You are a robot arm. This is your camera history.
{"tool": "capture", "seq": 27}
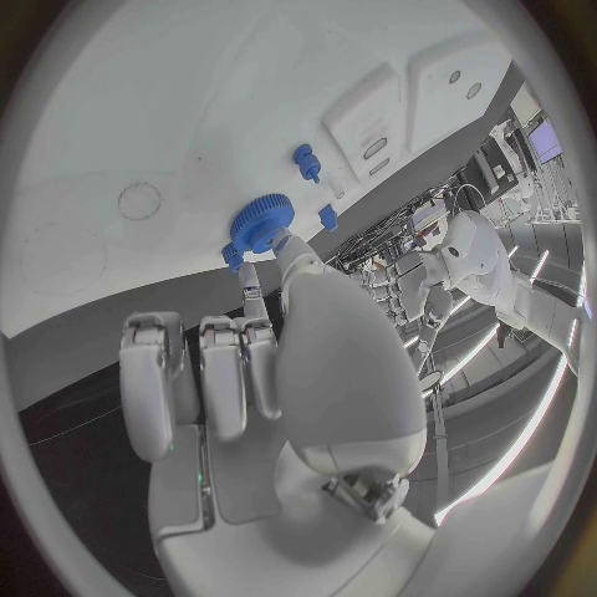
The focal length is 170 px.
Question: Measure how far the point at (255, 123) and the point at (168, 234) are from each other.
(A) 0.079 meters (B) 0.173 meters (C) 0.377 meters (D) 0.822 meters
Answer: (A)

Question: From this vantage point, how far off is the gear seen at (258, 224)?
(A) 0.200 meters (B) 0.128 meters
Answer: (B)

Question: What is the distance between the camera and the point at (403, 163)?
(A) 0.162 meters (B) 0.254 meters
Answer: (A)

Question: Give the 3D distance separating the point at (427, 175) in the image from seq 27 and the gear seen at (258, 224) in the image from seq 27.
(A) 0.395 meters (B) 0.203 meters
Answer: (A)

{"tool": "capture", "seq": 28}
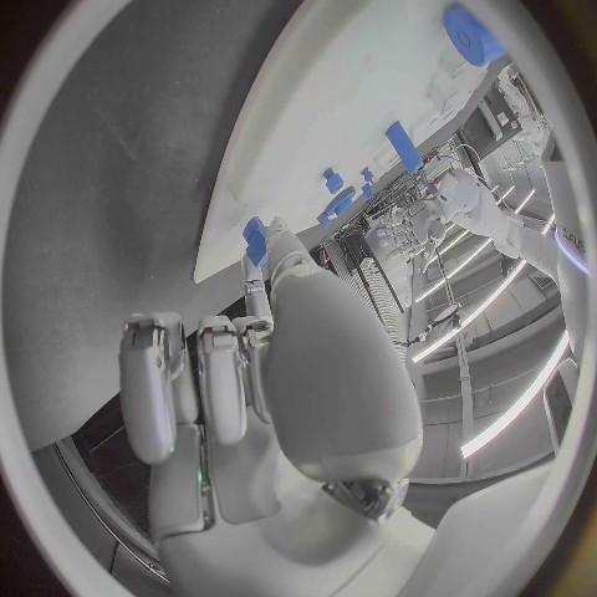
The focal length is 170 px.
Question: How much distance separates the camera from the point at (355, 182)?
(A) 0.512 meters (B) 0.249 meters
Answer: (B)

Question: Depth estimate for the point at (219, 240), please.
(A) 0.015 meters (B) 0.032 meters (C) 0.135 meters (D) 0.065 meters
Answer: (C)

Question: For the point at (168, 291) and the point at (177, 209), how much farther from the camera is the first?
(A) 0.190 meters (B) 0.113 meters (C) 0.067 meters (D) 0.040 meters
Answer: (C)

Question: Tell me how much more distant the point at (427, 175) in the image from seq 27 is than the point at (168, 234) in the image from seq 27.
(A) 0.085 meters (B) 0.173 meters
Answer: (B)

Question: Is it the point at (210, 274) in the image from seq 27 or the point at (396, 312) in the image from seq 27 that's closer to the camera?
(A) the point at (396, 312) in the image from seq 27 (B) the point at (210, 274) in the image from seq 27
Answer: (B)

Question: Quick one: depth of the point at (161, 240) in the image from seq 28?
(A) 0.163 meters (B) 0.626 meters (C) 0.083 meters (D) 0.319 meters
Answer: (C)

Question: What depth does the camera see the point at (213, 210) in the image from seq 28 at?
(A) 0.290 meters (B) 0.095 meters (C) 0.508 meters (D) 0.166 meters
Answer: (B)

